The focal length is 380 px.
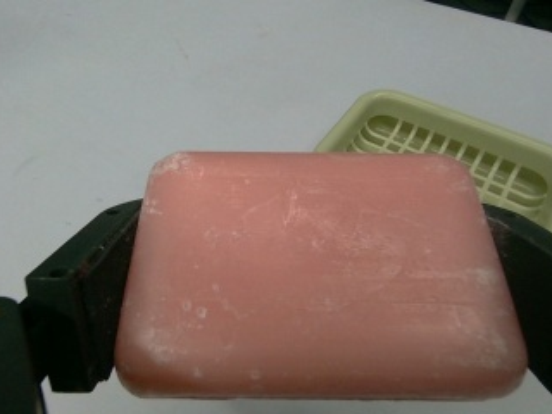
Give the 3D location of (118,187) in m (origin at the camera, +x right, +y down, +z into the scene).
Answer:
(-0.100, -0.013, 0.238)

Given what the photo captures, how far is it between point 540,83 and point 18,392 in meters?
0.34

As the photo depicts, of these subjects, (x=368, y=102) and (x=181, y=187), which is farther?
(x=368, y=102)

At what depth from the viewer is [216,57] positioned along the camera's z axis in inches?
12.33

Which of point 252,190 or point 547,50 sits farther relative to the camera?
point 547,50

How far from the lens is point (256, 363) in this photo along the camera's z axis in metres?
0.06

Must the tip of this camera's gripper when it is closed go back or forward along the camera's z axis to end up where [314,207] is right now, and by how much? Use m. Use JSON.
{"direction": "back", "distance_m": 0.035}

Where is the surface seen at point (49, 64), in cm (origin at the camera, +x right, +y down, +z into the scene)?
(-20.0, -12.5, 32.7)

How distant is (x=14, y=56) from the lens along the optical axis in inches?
13.32

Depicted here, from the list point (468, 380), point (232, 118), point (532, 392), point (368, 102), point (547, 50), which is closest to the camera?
point (468, 380)

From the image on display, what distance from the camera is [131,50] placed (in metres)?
0.33

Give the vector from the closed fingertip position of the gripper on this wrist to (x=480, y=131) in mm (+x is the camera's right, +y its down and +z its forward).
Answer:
(105, -48, 94)

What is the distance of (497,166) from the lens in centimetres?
21.0

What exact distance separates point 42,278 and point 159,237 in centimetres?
2.1

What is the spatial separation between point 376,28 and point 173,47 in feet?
0.58

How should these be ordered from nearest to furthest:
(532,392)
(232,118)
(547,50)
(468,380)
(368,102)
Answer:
(468,380), (532,392), (368,102), (232,118), (547,50)

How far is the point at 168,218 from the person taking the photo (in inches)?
3.03

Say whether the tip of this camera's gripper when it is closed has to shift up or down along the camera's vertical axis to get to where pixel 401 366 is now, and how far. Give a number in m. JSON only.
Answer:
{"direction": "down", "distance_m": 0.020}

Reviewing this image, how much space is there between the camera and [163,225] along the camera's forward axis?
7.6 cm

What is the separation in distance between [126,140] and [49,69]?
132mm

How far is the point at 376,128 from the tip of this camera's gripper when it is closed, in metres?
0.15

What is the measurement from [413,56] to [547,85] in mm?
98

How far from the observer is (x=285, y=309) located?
0.07 meters

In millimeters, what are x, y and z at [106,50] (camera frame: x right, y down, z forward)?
(-151, -139, 331)

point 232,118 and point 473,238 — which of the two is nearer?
point 473,238

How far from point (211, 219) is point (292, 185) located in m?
0.02

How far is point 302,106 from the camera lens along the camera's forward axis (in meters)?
0.27
